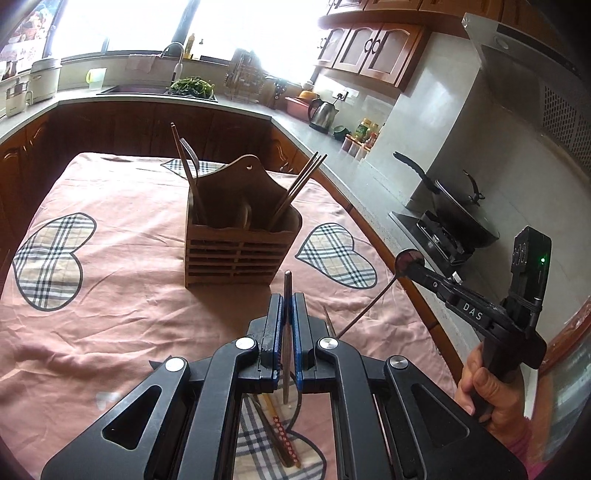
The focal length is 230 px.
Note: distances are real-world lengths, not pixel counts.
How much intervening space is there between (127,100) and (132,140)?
0.27 m

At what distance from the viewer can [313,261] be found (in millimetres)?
464

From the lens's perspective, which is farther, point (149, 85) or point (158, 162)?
point (149, 85)

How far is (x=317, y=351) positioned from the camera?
73 mm

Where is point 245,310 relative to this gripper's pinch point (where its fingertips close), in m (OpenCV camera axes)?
(-0.056, 0.066, 0.191)

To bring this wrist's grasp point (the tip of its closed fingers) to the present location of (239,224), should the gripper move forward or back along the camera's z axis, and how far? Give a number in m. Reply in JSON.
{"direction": "forward", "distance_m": 0.162}

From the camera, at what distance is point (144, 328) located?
0.24m

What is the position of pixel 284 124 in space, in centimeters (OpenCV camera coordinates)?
(-0.1, -68.6, 120.8)

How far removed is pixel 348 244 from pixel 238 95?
150.7cm

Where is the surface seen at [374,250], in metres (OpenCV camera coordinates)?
(0.243, 0.022, 0.580)

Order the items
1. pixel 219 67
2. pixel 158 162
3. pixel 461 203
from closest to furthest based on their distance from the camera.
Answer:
pixel 158 162, pixel 461 203, pixel 219 67

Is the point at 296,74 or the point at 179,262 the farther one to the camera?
the point at 296,74

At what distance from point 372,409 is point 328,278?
40.4 centimetres

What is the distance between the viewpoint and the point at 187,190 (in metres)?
0.49

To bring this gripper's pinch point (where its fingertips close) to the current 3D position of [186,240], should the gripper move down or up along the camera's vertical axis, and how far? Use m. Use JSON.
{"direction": "up", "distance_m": 0.036}

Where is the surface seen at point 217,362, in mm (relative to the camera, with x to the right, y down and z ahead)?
(-22, 39, 64)

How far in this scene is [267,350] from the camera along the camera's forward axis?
0.241ft

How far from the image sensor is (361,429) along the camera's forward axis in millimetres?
38

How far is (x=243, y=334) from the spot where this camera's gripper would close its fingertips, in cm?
19.3

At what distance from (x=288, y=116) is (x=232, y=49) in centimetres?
86.5

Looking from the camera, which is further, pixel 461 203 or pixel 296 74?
pixel 296 74

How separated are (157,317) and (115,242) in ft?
0.53

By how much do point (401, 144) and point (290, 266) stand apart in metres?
0.83

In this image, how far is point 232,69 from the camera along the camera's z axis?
1.26 m

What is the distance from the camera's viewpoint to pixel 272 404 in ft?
0.76

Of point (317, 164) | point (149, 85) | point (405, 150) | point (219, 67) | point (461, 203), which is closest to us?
point (317, 164)

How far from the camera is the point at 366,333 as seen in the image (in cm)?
36.1
